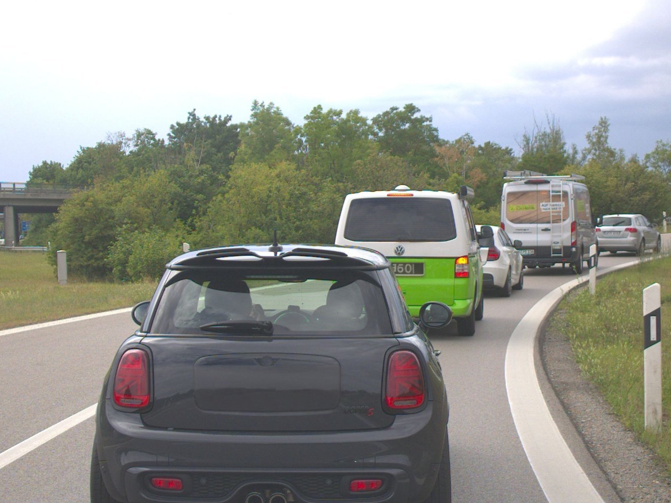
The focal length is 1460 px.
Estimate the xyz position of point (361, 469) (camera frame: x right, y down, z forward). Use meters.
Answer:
(0.12, 0.97, 6.53)

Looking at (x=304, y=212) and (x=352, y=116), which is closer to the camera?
(x=304, y=212)

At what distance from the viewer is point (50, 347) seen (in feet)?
58.3

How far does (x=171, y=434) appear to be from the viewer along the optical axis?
6592 millimetres

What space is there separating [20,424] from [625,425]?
4704 millimetres

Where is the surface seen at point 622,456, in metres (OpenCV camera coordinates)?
(1.99, 1.41, 10.18)

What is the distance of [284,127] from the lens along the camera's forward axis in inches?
2801

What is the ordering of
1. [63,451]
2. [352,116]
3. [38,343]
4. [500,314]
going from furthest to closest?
1. [352,116]
2. [500,314]
3. [38,343]
4. [63,451]

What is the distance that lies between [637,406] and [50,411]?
190 inches

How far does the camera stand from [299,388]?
6.70m

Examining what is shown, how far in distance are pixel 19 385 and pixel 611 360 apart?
612 centimetres

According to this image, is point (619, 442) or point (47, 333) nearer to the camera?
point (619, 442)

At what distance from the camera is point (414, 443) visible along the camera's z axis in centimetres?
658

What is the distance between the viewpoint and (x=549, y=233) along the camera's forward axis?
37323 mm

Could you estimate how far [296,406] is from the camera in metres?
6.63

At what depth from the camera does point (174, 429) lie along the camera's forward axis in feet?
22.2

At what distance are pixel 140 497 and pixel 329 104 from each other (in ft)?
213

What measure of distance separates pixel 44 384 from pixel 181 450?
7.57m

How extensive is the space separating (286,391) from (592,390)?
7.82m

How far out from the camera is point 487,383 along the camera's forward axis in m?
14.1

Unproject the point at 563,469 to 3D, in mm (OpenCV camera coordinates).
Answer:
(1422, 1348, 9128)

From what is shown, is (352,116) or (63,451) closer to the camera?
(63,451)

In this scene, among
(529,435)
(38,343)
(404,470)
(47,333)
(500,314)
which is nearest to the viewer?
(404,470)
